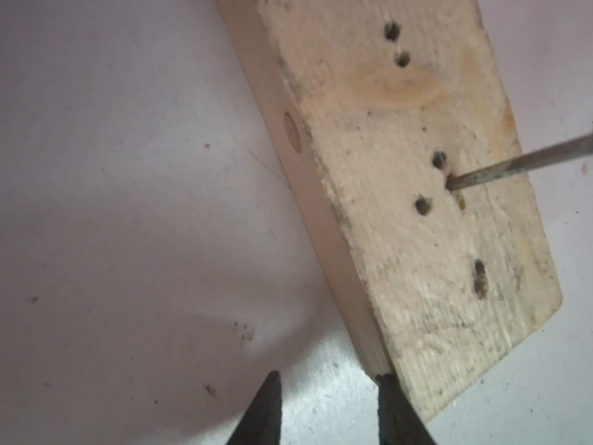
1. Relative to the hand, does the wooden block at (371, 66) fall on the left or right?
To center on the wooden block at (371, 66), the arm must translate right.
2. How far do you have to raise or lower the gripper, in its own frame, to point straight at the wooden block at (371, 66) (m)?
In the wrist camera image, the vertical offset of the wooden block at (371, 66) from the gripper's pointing line is 0.092 meters up.
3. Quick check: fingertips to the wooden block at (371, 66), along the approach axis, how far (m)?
The forward offset of the wooden block at (371, 66) from the gripper's fingertips along the tool axis is 0.036 meters.
